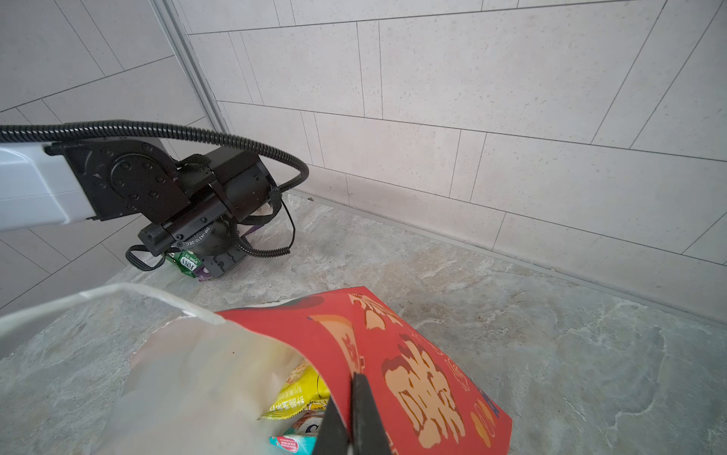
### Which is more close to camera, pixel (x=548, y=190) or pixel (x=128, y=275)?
pixel (x=548, y=190)

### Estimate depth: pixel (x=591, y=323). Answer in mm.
370 mm

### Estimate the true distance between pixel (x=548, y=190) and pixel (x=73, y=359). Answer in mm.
830 mm

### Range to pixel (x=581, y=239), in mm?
401 mm

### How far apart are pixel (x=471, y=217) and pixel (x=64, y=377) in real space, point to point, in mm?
757 mm

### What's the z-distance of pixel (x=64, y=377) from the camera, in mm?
425 mm

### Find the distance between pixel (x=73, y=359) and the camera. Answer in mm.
445 mm

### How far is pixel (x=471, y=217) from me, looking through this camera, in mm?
484 mm

